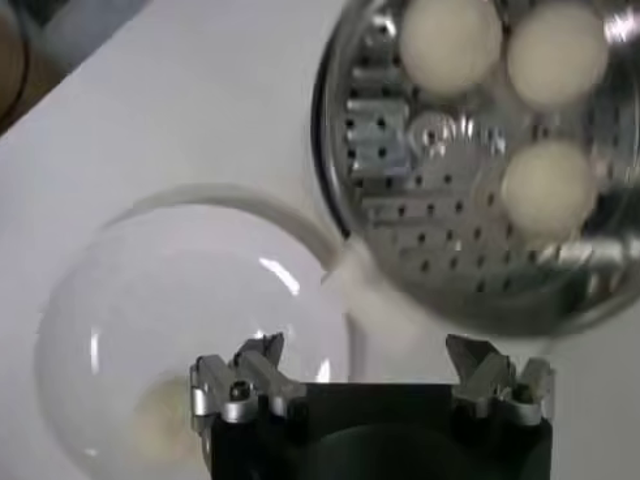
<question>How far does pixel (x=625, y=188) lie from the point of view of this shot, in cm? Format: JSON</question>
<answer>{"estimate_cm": 35.8}</answer>
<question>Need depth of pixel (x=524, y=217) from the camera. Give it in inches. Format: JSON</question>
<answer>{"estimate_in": 13.3}</answer>
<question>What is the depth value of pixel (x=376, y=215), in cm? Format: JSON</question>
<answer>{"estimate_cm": 34.3}</answer>
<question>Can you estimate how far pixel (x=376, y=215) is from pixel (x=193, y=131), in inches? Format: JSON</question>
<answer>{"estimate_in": 9.1}</answer>
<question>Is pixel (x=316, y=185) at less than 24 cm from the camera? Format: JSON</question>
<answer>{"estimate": false}</answer>
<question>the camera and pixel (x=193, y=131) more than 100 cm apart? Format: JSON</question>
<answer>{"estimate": false}</answer>
